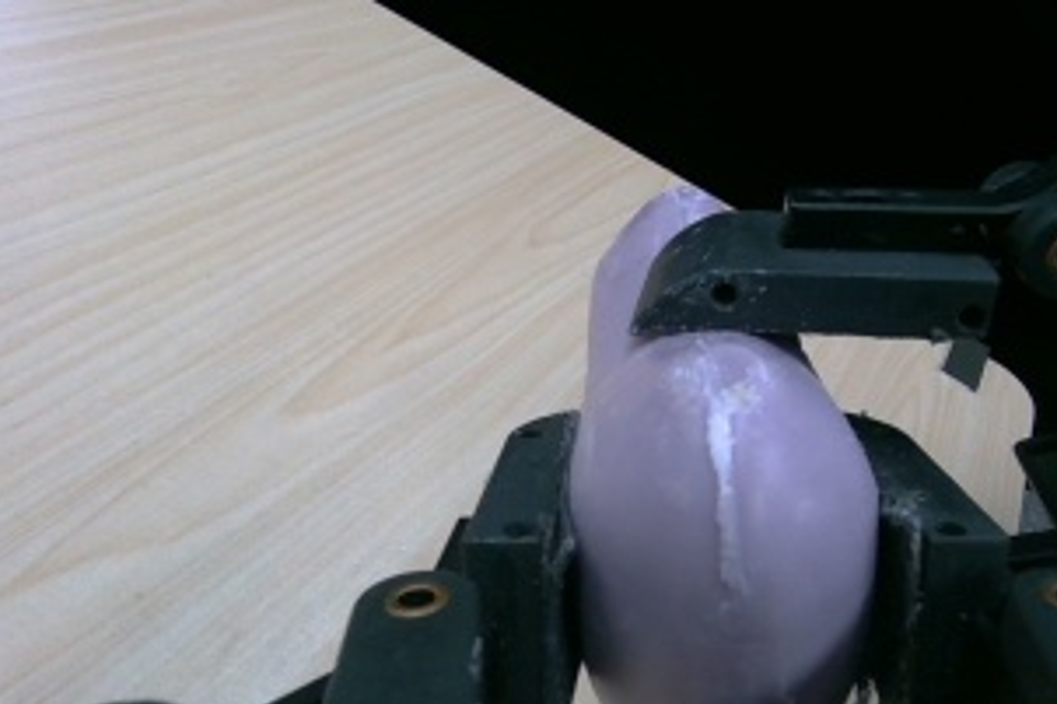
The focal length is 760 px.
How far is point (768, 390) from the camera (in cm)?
7.4
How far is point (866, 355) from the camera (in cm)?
40.5
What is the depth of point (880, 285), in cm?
8.7
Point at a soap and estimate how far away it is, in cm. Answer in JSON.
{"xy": [726, 579], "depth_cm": 6.8}
